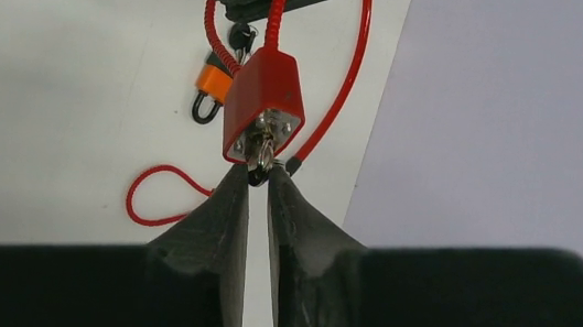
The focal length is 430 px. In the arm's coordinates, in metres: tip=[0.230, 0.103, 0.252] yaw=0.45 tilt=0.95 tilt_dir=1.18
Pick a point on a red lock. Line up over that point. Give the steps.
Red lock: at (263, 107)
Spot straight below the gripper: (15, 78)
Gap right in the image ≈ -0.002 m
Gap up in the image ≈ 0.025 m, ignoring height (the point only appears below the landing spot because of the viewpoint)
Image right, in the arm's axes = (cos(yaw), sin(yaw)) = (cos(0.45), sin(0.45)) = (0.900, 0.435)
Image up, in the arm's axes = (-sin(yaw), cos(yaw)) = (-0.435, 0.900)
Move = gap right × image right + gap up × image up = -0.002 × (0.900, 0.435) + 0.025 × (-0.435, 0.900) = (-0.013, 0.022) m
Target = tip + move = (0.230, 0.103) + (-0.013, 0.022) = (0.217, 0.125) m
Distance to move = √((-0.013)² + 0.022²) = 0.026 m
Lined up to begin with (within 0.02 m)? 0.026 ≥ 0.02, so no
